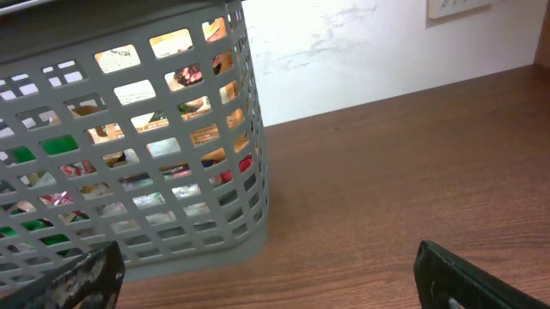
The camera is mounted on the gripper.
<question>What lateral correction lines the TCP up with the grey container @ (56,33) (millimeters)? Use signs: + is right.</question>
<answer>-133</answer>
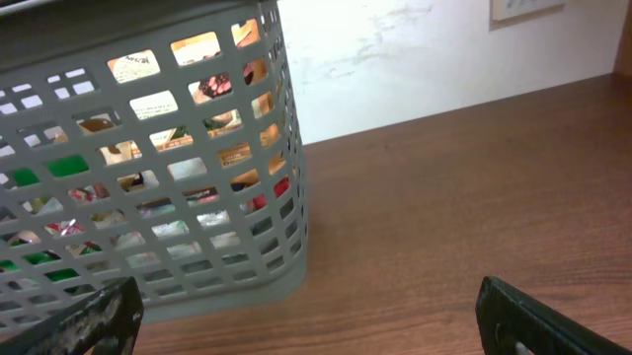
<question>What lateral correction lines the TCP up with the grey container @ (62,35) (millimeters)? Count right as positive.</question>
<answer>-133</answer>
